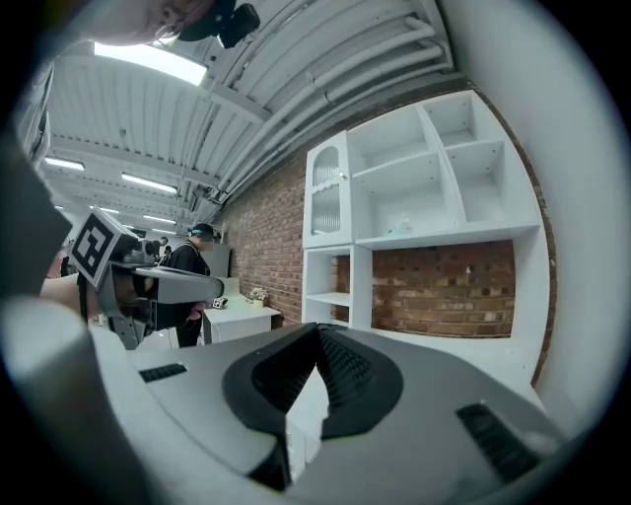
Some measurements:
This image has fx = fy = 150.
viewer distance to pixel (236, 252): 2.26 m
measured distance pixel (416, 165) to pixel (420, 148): 0.31 m
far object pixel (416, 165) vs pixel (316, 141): Pixel (316, 141)
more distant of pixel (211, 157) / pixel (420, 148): Pixel (211, 157)
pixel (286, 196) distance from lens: 1.52 m
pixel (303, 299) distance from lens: 0.76 m
